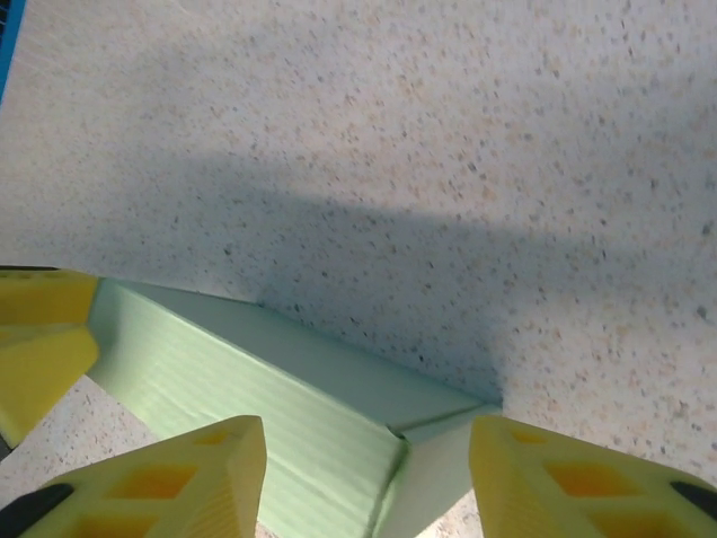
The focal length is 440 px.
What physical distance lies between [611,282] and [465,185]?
79mm

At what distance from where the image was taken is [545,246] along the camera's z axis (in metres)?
0.194

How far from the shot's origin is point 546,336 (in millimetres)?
188

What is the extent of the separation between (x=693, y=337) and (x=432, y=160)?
13.6 cm

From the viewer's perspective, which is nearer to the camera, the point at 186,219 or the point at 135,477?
the point at 135,477

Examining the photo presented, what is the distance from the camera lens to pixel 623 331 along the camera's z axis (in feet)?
0.568

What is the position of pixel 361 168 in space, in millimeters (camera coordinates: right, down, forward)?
(2, -57, 251)

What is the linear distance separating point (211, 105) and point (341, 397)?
0.917ft

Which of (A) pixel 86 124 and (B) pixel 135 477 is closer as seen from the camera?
(B) pixel 135 477

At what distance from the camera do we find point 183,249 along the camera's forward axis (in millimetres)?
320

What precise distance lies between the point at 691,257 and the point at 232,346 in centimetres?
17.2

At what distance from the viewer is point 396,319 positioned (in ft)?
0.737

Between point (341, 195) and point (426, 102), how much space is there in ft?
0.226

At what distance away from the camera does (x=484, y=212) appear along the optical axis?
210mm

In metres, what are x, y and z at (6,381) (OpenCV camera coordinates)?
(-0.109, 0.035, 0.136)

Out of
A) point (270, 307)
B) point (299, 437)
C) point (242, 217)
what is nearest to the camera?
point (299, 437)

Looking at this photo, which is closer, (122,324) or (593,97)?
(122,324)

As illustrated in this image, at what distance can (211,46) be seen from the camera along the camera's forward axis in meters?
0.341

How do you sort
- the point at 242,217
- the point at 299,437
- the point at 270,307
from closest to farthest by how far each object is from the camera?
the point at 299,437 < the point at 270,307 < the point at 242,217

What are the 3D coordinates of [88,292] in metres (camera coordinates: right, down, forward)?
(-0.129, 0.011, 0.209)

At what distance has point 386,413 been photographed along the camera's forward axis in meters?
0.123

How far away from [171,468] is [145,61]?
0.412m

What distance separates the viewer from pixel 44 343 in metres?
0.146
